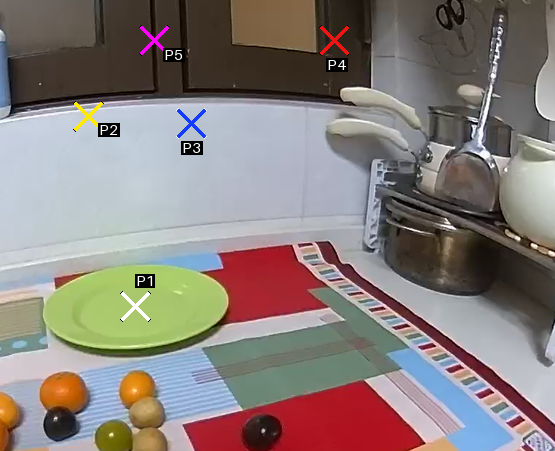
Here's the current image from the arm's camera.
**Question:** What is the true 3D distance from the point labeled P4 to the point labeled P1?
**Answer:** ~22.5 inches

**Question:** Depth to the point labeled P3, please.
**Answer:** ~24.4 inches

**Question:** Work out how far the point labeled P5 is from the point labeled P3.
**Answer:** ~5.9 inches

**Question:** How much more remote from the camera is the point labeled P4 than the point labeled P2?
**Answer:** ~8.5 inches

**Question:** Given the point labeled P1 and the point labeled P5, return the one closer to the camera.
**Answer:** the point labeled P1

